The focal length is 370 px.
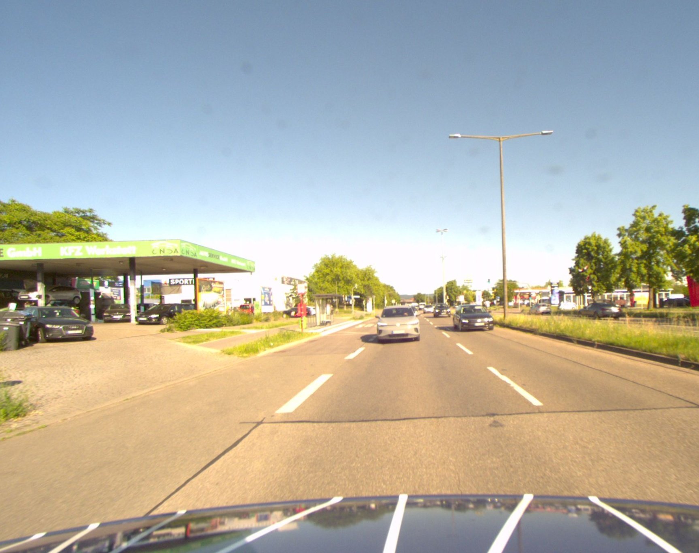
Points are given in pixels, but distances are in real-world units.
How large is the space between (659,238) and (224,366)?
43720 mm

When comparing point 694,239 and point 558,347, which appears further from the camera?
point 694,239

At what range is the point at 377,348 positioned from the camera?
48.3 ft

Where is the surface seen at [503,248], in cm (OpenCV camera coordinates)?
(974, -176, 2212)

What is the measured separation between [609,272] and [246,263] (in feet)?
127

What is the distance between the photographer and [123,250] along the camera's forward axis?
27.5 m

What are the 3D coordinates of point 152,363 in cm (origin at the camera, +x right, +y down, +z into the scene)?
(-617, 284, 1274)

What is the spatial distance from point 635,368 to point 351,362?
7.55 m

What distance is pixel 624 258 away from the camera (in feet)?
127

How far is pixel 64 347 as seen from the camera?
694 inches

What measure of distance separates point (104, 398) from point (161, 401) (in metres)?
1.25

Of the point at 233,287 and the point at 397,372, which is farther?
the point at 233,287

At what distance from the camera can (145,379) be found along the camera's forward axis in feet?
33.2

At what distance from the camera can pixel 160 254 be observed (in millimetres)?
27050

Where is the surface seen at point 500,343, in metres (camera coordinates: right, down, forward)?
(5.88, 2.58, 13.36)

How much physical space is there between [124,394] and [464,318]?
1617 cm

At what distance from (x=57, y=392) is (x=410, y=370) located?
7.69 meters

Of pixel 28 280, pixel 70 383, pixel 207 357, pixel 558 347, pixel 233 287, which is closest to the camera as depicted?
pixel 70 383

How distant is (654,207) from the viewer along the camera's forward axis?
3725 centimetres

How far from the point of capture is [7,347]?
50.5 ft

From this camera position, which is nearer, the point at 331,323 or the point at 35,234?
the point at 331,323

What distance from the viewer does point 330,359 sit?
488 inches

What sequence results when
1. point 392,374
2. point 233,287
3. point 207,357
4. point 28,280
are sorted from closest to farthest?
point 392,374
point 207,357
point 28,280
point 233,287
